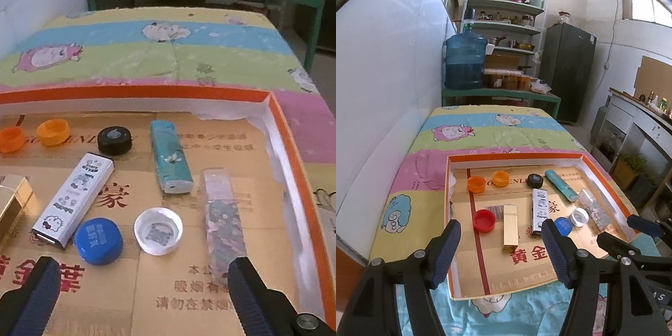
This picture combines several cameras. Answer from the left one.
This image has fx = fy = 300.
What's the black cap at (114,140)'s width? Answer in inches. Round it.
about 1 in
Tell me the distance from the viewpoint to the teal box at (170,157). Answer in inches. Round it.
about 9 in
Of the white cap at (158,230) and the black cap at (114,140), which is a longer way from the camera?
the black cap
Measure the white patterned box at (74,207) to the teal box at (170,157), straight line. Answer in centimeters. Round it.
about 8 cm
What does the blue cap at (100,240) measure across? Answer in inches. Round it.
about 1 in
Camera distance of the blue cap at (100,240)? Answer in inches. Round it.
about 7 in
